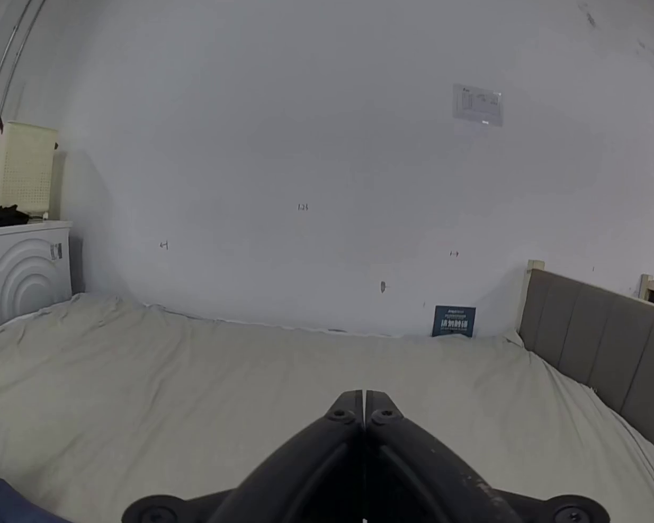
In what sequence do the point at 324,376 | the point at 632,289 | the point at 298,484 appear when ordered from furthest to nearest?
the point at 632,289, the point at 324,376, the point at 298,484

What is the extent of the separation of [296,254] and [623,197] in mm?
1615

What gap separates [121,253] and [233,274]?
647mm

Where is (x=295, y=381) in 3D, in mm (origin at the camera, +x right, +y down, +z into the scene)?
(-85, 304, 730)

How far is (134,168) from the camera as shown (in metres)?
1.23

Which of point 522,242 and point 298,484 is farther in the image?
point 522,242

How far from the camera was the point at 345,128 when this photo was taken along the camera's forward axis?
3.612 ft

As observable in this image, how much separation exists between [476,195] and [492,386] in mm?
741

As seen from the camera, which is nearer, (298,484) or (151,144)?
(298,484)

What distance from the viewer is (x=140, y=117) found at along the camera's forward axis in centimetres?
119.4

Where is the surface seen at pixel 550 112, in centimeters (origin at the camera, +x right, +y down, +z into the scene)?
(97.1, -68.2, 97.7)

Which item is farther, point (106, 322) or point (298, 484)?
point (106, 322)

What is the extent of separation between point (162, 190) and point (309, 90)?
772 millimetres

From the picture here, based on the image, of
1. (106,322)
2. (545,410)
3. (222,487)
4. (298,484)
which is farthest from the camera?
(106,322)

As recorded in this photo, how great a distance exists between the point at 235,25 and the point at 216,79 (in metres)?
0.30

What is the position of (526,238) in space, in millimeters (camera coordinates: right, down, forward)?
(828, -99, 1065)

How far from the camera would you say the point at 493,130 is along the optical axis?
3.374ft

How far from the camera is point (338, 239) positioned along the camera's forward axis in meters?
1.16

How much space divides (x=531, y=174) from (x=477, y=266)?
471 millimetres

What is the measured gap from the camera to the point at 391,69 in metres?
1.04

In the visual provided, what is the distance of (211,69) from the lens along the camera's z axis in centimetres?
112.5

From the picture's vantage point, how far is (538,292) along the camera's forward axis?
914mm

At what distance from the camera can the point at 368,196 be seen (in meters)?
1.12
